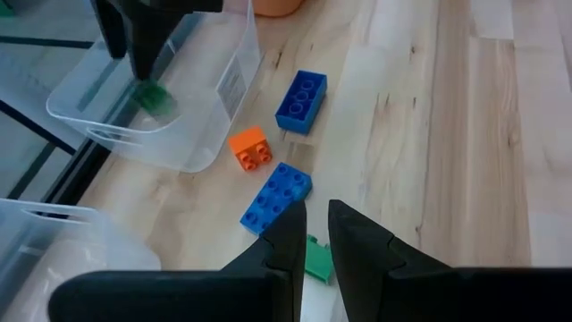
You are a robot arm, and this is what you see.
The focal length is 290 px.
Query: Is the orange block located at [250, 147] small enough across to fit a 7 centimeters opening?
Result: yes
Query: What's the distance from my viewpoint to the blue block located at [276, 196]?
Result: 24.5 centimeters.
